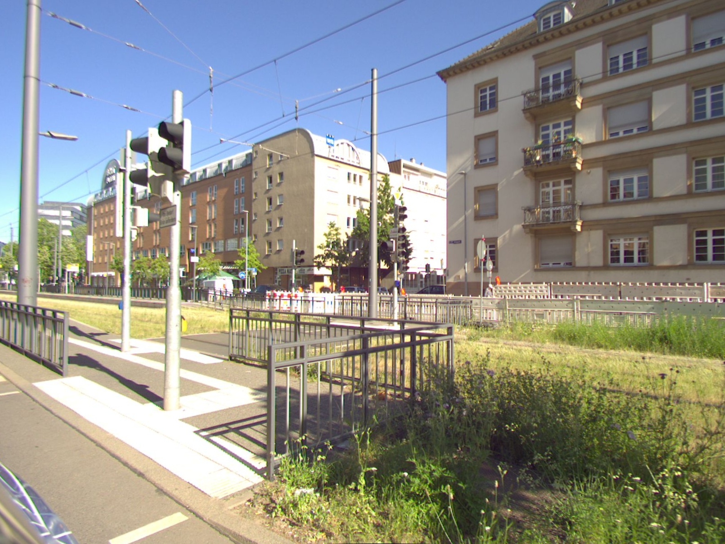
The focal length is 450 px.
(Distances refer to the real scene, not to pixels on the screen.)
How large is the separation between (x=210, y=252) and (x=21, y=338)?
6303 centimetres

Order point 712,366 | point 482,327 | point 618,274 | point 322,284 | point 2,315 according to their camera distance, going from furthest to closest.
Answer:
point 322,284 > point 618,274 > point 482,327 > point 2,315 > point 712,366

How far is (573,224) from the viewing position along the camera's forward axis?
2277 cm

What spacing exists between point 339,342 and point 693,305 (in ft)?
28.8

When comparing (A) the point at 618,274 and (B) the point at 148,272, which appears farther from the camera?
(B) the point at 148,272

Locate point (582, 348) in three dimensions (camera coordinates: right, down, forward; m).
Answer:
(5.03, 1.70, 10.08)

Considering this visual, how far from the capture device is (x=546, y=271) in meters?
24.5

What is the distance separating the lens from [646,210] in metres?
21.1

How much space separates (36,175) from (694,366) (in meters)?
13.9

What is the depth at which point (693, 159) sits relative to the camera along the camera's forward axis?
19.9 m

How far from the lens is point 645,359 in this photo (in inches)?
346

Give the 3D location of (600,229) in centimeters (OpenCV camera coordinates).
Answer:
(1215, -213, 2253)

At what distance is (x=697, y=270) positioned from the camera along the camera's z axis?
1959 centimetres

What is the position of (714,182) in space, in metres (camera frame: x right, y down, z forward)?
(15.89, -3.91, 19.67)

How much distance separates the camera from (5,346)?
10215 millimetres

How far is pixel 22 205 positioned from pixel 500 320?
12794 mm

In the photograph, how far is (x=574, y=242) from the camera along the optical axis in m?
23.5

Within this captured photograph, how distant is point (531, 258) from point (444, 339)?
15.7 m

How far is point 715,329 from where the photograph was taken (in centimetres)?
930

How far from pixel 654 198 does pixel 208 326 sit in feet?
66.9

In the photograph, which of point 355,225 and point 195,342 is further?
point 355,225

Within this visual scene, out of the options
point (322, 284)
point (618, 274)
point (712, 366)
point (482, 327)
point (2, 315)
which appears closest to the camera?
point (712, 366)

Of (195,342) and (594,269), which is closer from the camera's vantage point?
(195,342)
